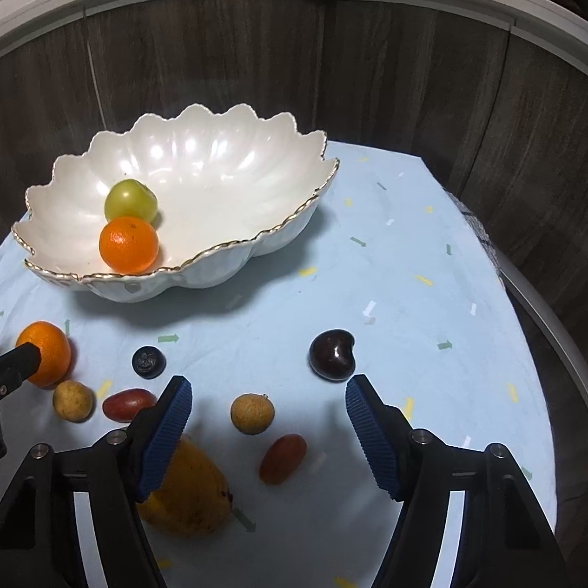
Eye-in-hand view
[request] Need depth of the pale blue cloth near <324, 525> from the camera.
[reply] 11.4 centimeters
[request] Find the real distance, not the image one, between the small brown round fruit near <252, 412> and the scalloped white bowl near <236, 181>.
[reply] 23.6 centimeters
[request] Not the length, the width: how wide is the small brown round fruit near <252, 412>?
[reply] 2.3 centimeters
[request] Which is the more distant of the scalloped white bowl near <236, 181> and the small brown round fruit near <252, 412>?
[reply] the scalloped white bowl
